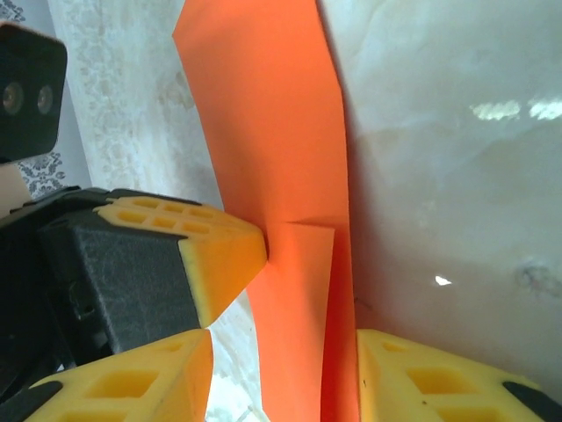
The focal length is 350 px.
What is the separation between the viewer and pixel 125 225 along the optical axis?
0.108 metres

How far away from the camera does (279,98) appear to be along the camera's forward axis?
0.114 metres

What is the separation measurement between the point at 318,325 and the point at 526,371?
0.199 ft

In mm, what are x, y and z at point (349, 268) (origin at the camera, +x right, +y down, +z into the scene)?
(20, 16, 104)

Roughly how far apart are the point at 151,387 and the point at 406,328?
6.8cm

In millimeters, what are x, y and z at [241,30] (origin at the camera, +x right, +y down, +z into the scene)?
(-14, -66, 123)

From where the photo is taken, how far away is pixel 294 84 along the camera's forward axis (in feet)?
0.355

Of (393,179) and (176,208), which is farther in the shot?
(176,208)

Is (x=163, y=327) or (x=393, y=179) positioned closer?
(x=393, y=179)

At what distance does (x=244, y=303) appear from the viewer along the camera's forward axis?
182 mm

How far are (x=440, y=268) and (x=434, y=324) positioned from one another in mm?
16

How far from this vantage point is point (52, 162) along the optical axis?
59.9cm

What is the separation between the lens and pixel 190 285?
0.105 metres

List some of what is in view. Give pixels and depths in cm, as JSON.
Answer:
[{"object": "sheet", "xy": [281, 149], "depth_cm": 11.7}]

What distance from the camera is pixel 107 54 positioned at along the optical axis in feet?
0.986

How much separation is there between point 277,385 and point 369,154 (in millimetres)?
121

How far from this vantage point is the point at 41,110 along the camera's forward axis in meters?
0.111

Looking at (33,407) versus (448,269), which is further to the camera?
(448,269)
